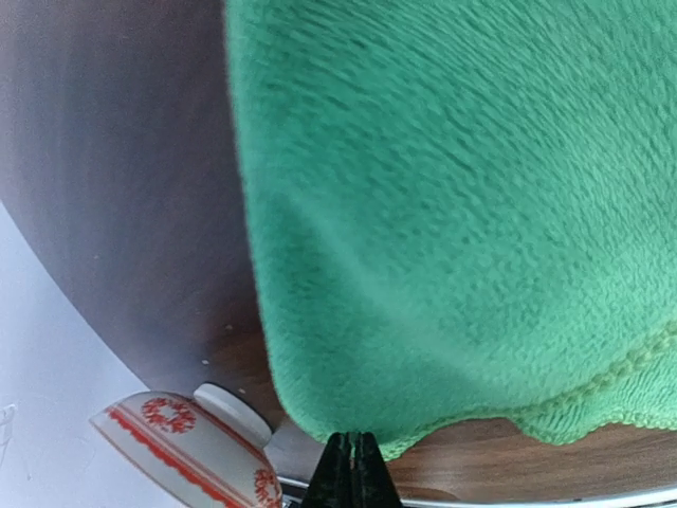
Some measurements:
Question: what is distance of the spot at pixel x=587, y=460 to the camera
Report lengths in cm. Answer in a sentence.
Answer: It's 8.0 cm away.

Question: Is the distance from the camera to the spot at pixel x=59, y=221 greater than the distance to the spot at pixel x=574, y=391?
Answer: yes

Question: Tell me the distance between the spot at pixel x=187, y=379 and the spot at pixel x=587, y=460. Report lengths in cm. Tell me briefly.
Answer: Around 20.8 cm.

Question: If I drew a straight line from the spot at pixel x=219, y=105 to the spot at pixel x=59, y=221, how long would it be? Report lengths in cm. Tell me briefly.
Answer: Looks like 16.9 cm.

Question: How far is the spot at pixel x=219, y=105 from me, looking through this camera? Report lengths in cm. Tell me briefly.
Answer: 6.5 cm, roughly.

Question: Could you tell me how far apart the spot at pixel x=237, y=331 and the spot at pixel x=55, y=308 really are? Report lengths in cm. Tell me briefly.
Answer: roughly 34.2 cm

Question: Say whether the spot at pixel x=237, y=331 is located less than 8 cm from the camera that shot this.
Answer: no

